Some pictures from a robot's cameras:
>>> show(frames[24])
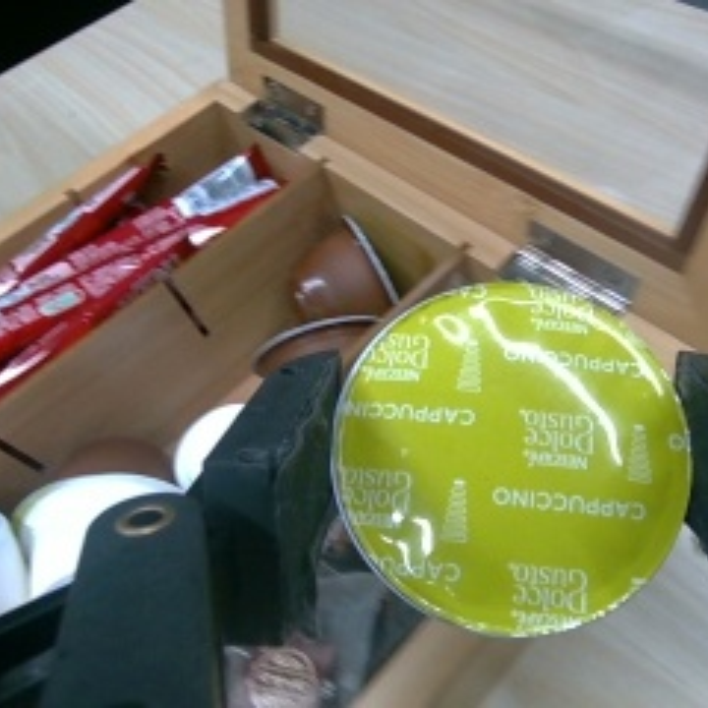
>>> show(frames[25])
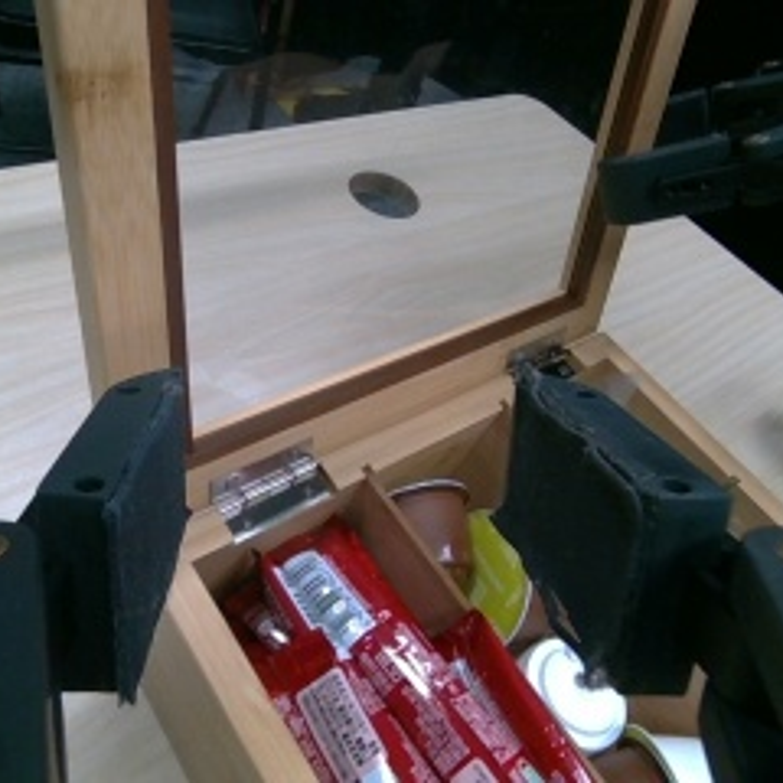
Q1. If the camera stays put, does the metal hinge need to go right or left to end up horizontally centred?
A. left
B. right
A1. B.

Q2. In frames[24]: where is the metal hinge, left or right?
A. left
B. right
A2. B.

